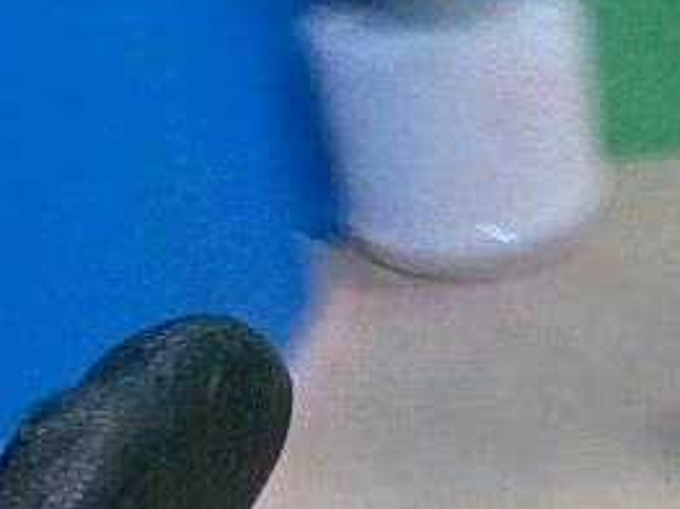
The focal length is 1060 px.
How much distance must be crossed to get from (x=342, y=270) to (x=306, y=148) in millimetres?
56

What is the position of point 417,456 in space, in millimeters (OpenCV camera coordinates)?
(25, 64, 331)

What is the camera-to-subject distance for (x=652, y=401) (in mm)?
328

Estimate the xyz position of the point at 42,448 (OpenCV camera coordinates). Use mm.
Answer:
(-20, 13, 76)

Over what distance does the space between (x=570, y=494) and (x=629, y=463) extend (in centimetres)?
2.2

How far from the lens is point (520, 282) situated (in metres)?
0.413

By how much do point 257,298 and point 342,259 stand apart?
87 mm

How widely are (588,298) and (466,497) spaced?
0.116 m

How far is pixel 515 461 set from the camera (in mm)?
319

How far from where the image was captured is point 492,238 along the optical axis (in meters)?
0.413

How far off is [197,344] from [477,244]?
330mm

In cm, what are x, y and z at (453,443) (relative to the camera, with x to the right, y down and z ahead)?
(3.6, 6.0, 33.4)

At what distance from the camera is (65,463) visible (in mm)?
74

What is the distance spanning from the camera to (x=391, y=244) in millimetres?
428

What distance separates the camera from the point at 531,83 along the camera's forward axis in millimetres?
389

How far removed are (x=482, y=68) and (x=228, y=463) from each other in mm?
309

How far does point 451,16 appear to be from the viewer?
37.4 centimetres

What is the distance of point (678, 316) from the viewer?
1.216ft
